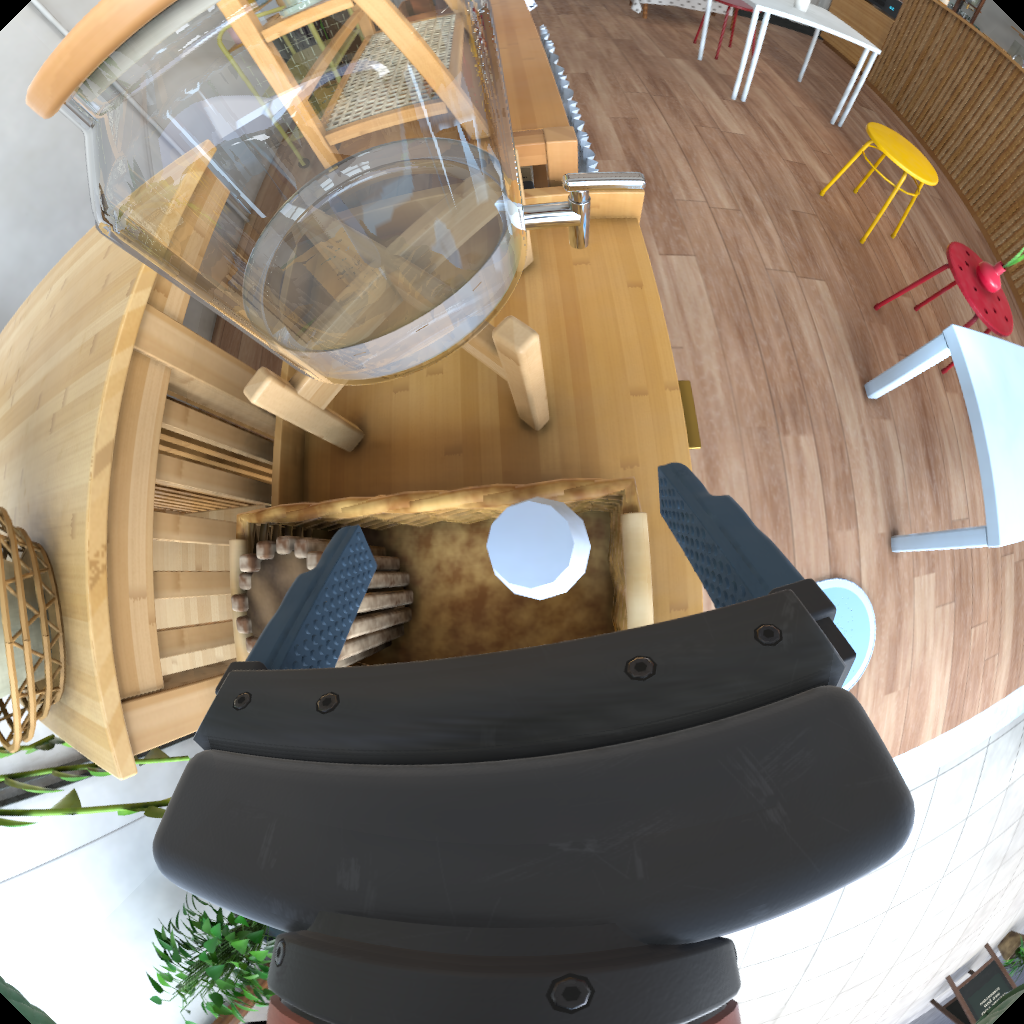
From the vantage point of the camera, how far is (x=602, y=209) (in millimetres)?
370

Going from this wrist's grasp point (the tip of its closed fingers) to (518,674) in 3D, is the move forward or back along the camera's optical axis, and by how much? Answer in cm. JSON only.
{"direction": "back", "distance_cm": 9.2}

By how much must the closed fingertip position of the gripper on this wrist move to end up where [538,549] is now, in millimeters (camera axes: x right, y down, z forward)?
(11, 12, 9)

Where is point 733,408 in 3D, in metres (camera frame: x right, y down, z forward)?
(0.645, -0.301, 1.093)

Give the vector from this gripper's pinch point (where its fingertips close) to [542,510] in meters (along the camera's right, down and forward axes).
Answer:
(0.013, -0.003, 0.011)

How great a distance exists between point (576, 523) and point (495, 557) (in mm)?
44

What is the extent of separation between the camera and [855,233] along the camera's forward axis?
3.564ft

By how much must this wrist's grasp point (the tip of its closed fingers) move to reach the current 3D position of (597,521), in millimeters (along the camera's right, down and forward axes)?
(72, 5, 193)

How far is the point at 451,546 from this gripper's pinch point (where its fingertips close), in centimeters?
21.4

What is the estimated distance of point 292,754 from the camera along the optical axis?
0.172 feet

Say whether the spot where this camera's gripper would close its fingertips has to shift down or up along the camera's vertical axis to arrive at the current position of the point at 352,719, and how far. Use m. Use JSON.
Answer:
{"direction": "down", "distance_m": 0.030}

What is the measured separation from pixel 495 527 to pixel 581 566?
0.179 ft

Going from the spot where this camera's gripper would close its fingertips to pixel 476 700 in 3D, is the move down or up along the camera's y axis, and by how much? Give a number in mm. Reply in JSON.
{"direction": "down", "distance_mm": 25}

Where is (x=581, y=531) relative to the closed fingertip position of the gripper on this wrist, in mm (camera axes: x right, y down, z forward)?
(34, 7, 43)

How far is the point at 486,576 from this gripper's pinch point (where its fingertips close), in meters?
0.21

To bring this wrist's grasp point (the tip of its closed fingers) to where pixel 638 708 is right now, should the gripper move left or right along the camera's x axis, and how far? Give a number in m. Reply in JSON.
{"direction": "right", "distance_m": 0.018}

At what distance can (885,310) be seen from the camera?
1.04m

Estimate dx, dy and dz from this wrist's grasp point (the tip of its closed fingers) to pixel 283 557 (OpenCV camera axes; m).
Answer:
(-0.150, 0.028, 0.099)

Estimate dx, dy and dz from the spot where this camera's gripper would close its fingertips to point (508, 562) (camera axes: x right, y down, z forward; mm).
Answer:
(0, 17, 10)

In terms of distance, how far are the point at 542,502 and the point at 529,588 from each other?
0.04 m
